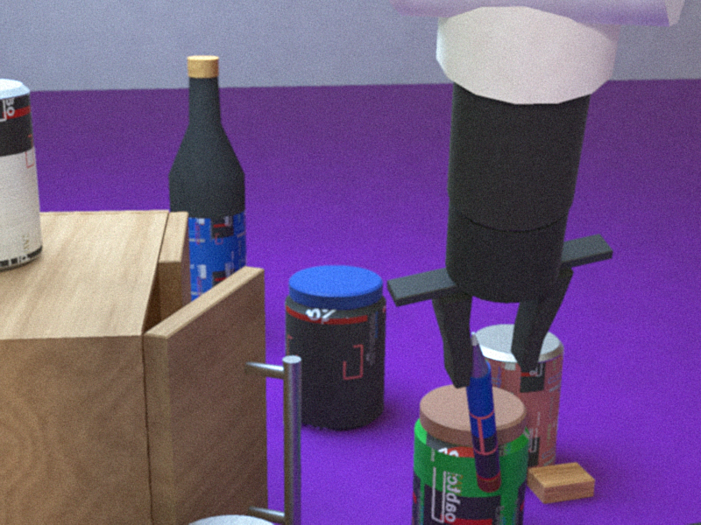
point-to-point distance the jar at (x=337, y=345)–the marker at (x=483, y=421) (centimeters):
30
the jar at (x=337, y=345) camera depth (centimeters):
85
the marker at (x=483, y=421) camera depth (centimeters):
56
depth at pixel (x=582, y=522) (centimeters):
74
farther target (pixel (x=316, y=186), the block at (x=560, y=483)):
pixel (x=316, y=186)
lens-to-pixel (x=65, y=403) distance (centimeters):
52
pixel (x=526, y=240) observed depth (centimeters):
45
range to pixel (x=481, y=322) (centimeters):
114
